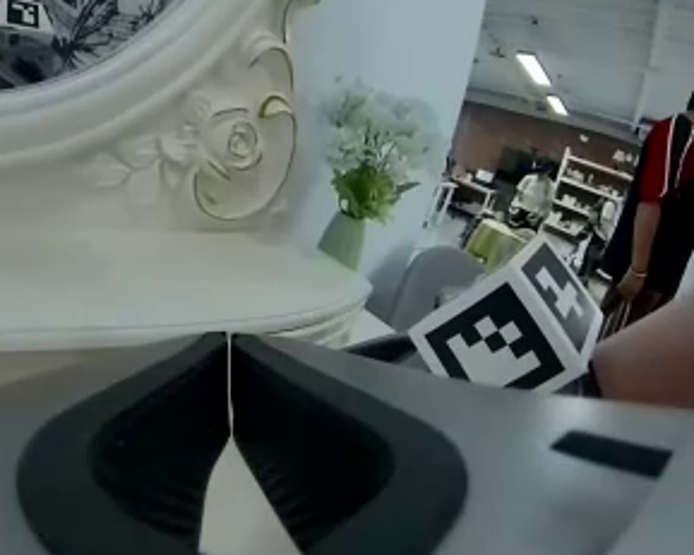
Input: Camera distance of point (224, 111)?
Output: About 271 mm
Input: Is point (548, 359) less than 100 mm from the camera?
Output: No
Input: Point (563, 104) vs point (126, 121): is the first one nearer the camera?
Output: No
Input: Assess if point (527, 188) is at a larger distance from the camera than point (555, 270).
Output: Yes
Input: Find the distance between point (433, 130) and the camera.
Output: About 350 mm
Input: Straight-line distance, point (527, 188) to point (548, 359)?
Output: About 4944 mm
